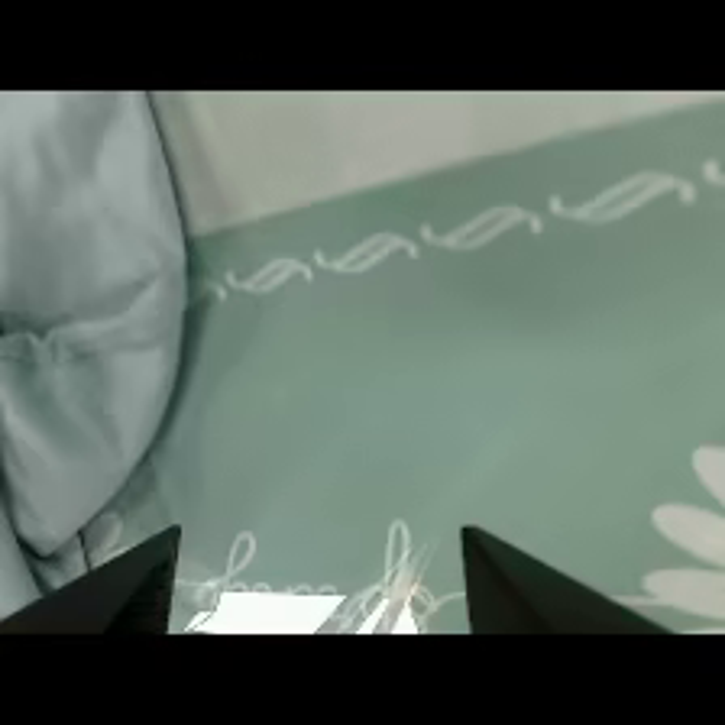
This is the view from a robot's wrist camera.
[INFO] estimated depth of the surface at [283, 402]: 10.3 inches.
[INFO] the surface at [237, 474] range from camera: 11.2 inches.
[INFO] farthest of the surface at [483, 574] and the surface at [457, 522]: The surface at [457, 522].
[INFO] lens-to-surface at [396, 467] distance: 9.7 inches.
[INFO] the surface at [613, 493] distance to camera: 8.3 inches.
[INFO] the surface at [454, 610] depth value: 10.0 inches.
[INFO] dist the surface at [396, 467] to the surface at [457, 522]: 1.0 inches.
